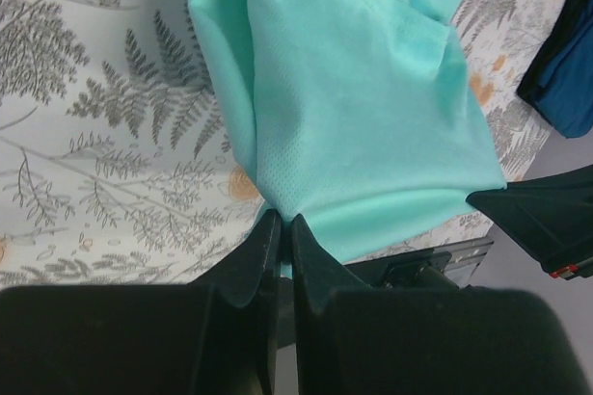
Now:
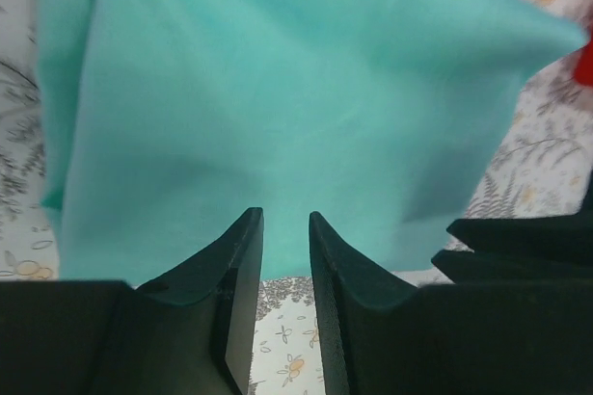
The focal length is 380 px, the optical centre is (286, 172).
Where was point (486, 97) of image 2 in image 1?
out of view
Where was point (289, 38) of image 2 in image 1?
out of view
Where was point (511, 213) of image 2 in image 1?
[514, 2]
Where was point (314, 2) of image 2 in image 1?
out of view
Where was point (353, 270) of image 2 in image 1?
on the gripper
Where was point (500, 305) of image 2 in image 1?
on the gripper
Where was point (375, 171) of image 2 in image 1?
out of view
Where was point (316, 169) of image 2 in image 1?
out of view
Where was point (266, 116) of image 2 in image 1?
out of view
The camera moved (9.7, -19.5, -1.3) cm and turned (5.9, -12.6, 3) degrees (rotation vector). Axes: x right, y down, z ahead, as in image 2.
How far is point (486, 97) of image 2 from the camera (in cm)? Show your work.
In image 1: out of view, so can't triangulate
Depth ≈ 26.4 cm
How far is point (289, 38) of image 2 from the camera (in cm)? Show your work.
In image 1: out of view, so can't triangulate
Depth ≈ 18.6 cm
